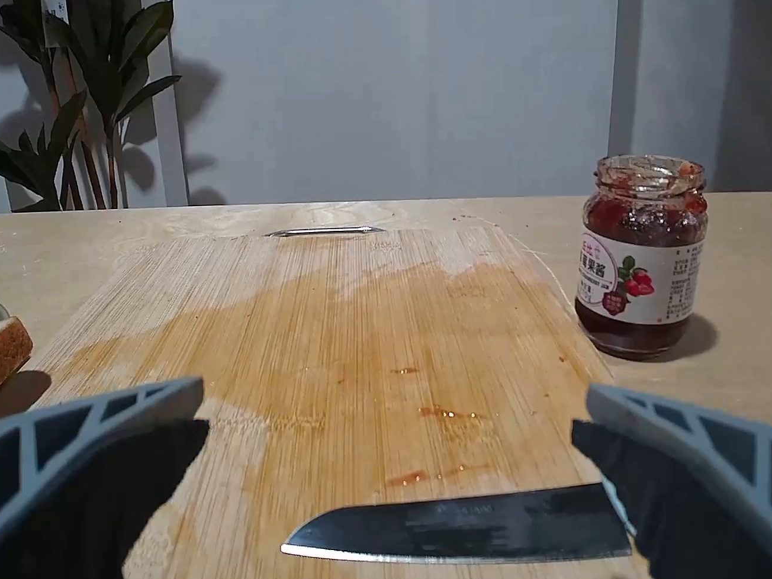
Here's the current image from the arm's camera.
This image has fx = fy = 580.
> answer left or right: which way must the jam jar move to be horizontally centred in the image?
Left.
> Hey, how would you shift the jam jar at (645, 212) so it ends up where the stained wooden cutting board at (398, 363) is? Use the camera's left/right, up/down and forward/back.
Left by 0.111m / down by 0.064m / back by 0.010m.
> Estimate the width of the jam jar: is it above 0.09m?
No.
